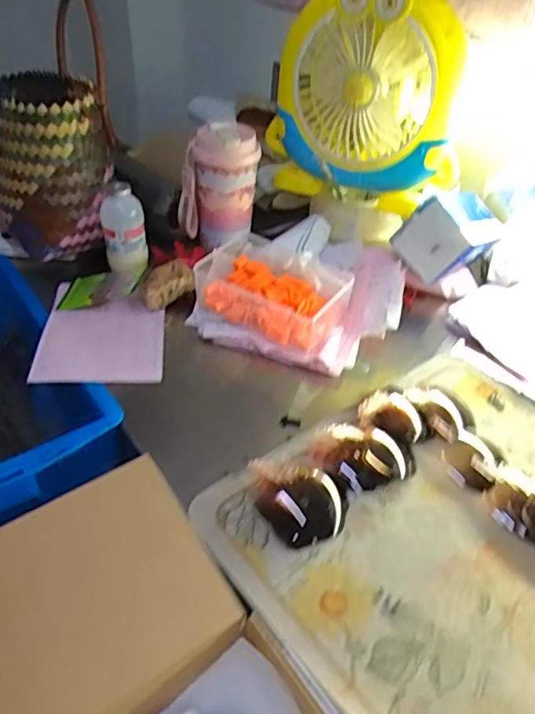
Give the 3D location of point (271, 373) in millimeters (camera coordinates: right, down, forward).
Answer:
(5, 21, 686)

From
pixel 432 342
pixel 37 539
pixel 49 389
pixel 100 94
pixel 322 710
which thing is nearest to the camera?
pixel 322 710

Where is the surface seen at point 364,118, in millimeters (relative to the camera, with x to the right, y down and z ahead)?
(130, -320, 759)

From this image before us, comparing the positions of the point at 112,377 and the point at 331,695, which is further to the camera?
the point at 112,377

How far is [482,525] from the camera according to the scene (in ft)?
1.647

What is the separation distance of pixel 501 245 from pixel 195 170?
449 millimetres

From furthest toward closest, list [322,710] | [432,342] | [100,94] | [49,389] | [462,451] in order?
[432,342] → [100,94] → [49,389] → [462,451] → [322,710]

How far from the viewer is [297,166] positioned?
82.7 centimetres

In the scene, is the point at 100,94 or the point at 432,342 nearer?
the point at 100,94

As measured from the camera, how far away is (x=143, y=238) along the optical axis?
0.764 meters

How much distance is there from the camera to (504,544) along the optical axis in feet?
1.607

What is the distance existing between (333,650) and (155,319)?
0.437 metres

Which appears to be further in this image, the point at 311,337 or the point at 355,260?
the point at 355,260

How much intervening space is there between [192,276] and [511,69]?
0.525 meters

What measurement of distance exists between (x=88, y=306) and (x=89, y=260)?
3.39 inches

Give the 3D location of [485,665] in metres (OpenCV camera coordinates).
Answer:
(0.159, 0.225, 0.411)

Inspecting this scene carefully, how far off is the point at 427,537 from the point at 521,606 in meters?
0.086

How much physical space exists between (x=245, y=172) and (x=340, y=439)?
380 mm

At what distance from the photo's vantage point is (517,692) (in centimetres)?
39.8

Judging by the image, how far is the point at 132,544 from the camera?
1.562 feet

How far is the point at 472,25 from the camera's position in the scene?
780mm

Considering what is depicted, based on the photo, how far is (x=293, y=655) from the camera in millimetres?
416

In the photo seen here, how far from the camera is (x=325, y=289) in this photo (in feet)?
2.412
